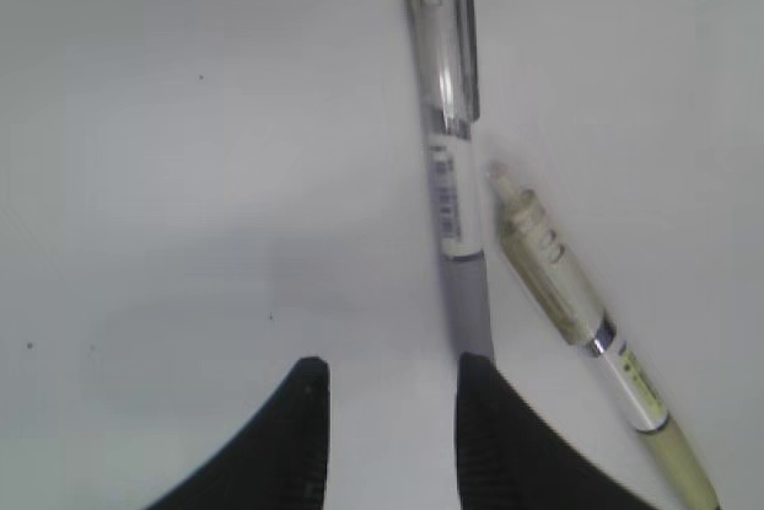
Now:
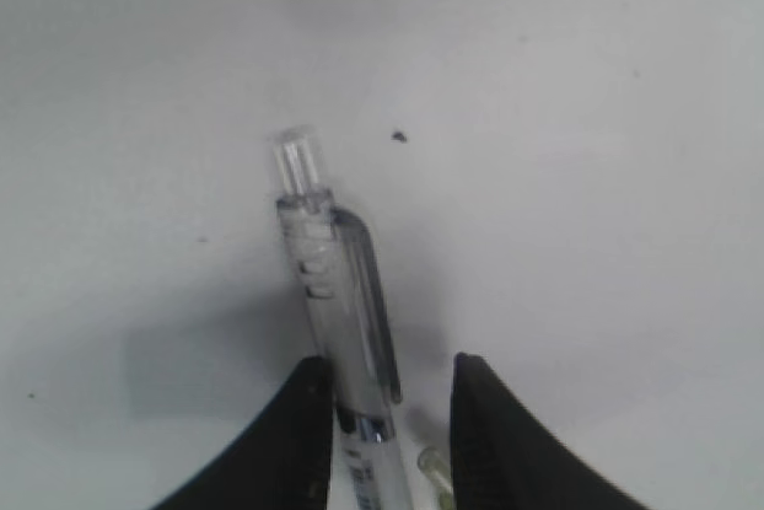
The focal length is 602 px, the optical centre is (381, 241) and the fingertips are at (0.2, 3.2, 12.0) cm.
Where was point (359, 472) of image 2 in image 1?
[442, 165]
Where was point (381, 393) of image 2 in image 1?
[466, 108]
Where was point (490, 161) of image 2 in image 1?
out of view
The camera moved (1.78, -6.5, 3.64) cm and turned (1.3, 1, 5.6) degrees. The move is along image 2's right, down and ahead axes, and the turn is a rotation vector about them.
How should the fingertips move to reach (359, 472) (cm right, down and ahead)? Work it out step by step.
In image 1: (442, 165)
Lens distortion: small
With the camera's turn undone = (442, 165) rotated by (-1.3, -1, -5.6) degrees = (424, 174)
Disparity in y = 174 - 472 = -298 px
Pixels from centre = 174 - 241 = -67 px
Depth = (focal length * move down - pixels from centre * move ahead) / disparity = (602 * (-6.5) - (-67) * 3.64) / (-298) = (-3913 - (-243.88)) / (-298) = -3669.12 / (-298) = 12.3 cm
Right of the camera = (x - centre x) * depth / focal length = (359 - 381) * 12.3 / 602 = -0.4 cm
Down from the camera = (y - centre y) * depth / focal length = (472 - 241) * 12.3 / 602 = 4.7 cm
Offset = (right, down, depth) - fingertips = (-0.4, 4.7, 12.3) - (0.2, 3.2, 12.0) = (-0.6, 1.5, 0.3) cm
Between the fingers? maybe
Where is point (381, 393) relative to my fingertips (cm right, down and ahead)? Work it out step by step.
In image 1: (466, 108)
Lens distortion: small
With the camera's turn undone = (466, 108) rotated by (-1.3, -1, -5.6) degrees = (442, 115)
Disparity in y = 115 - 393 = -278 px
Pixels from centre = 115 - 241 = -126 px
Depth = (focal length * move down - pixels from centre * move ahead) / disparity = (602 * (-6.5) - (-126) * 3.64) / (-278) = (-3913 - (-458.64)) / (-278) = -3454.36 / (-278) = 12.4 cm
Right of the camera = (x - centre x) * depth / focal length = (381 - 381) * 12.4 / 602 = 0.0 cm
Down from the camera = (y - centre y) * depth / focal length = (393 - 241) * 12.4 / 602 = 3.1 cm
Offset = (right, down, depth) - fingertips = (0.0, 3.1, 12.4) - (0.2, 3.2, 12.0) = (-0.2, -0.1, 0.4) cm
Between the fingers? yes
